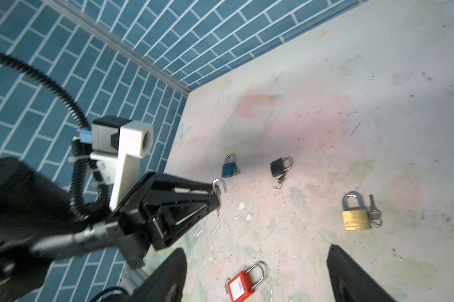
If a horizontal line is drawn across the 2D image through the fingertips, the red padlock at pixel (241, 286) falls below it.
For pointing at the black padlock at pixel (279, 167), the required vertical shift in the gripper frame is down.
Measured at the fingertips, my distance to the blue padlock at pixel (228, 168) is 403 mm.
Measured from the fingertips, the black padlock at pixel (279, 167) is 300 mm away.
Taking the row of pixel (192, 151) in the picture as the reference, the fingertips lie below it.
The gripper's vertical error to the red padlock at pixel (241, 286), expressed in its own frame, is 279 mm down.
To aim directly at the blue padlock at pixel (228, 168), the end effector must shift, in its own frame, down.
